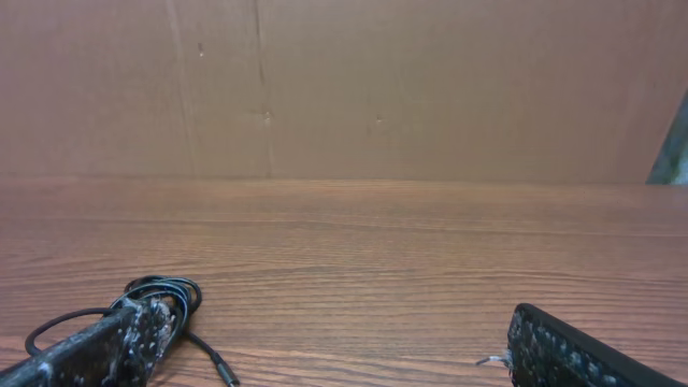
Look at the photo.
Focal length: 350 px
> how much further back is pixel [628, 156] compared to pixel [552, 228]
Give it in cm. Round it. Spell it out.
eleven centimetres
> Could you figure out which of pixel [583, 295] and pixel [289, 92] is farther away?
pixel [289, 92]
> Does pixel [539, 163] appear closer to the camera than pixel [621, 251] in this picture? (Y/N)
N
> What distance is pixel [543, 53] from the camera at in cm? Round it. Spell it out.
fifty-three centimetres
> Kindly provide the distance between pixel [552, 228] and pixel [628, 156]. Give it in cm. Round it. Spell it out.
twenty-five centimetres
